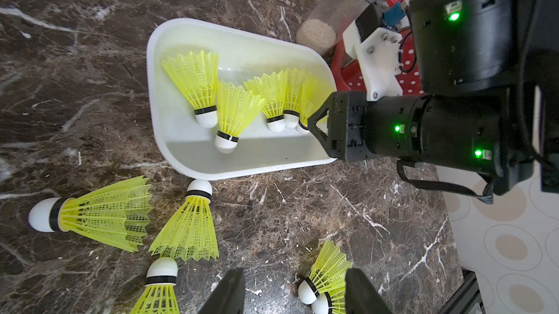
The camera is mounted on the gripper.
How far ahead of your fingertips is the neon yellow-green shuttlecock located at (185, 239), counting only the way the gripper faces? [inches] approximately 3.3in
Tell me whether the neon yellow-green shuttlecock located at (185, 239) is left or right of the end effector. left
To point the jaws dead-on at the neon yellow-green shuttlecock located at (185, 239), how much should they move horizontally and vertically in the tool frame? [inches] 3.9in left, 2.7in down
